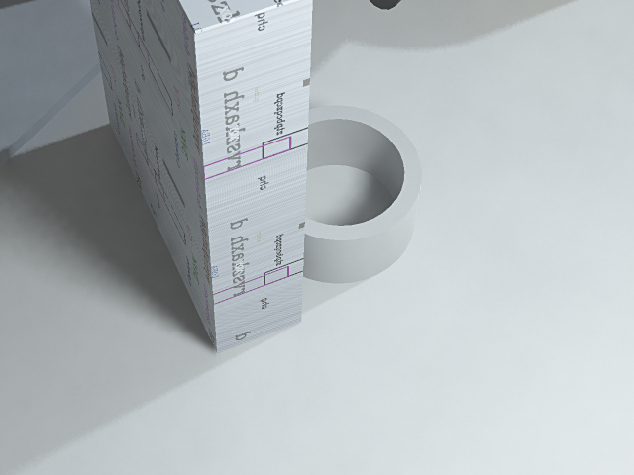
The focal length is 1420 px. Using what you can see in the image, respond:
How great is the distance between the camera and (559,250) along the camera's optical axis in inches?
33.93

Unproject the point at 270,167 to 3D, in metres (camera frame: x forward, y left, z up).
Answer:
(0.684, 0.022, 0.034)

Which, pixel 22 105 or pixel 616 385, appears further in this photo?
pixel 22 105

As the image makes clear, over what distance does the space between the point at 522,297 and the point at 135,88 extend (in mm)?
260

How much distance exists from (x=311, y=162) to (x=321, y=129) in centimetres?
3.3

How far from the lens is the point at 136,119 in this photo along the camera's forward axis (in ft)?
2.617

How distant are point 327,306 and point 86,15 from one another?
0.265 meters

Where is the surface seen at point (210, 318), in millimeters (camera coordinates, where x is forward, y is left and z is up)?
(795, 59, -45)

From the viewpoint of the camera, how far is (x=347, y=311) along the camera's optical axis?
83.6cm

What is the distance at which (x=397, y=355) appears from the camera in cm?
82.1

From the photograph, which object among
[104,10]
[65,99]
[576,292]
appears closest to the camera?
[104,10]

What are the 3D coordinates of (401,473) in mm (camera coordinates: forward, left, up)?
(782, -47, -130)

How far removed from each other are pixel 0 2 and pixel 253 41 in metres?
0.395

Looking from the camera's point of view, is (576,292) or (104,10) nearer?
(104,10)

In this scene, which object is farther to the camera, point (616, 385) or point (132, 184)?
point (132, 184)

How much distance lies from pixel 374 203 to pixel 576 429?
18.7cm

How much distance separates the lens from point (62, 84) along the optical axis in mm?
907

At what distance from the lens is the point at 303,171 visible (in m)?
0.700

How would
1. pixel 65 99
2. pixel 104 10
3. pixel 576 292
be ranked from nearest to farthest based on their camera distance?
pixel 104 10 → pixel 576 292 → pixel 65 99

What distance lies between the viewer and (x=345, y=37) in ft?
3.108

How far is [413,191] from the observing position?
2.704 feet

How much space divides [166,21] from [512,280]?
1.032ft

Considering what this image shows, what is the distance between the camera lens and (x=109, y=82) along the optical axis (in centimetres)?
84.4
